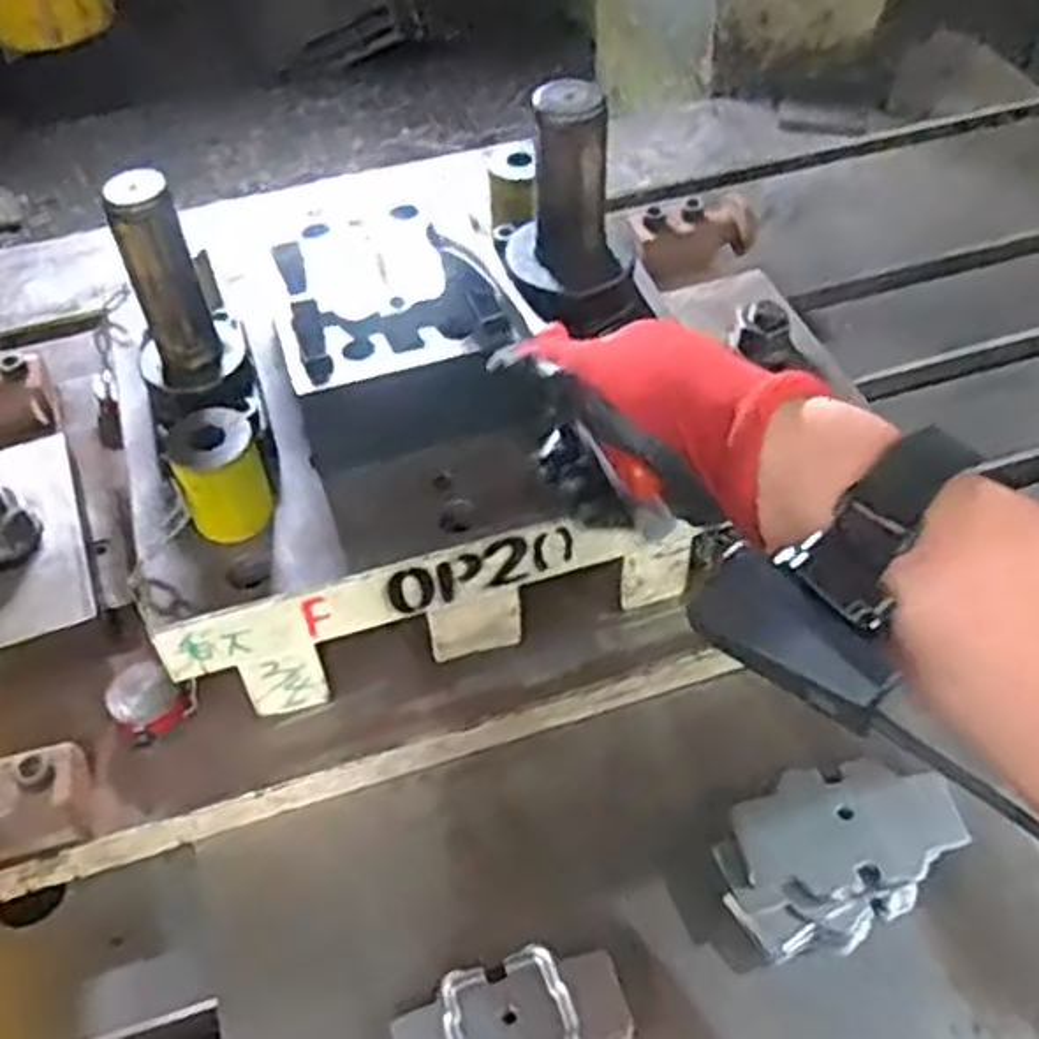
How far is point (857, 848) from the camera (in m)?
0.50
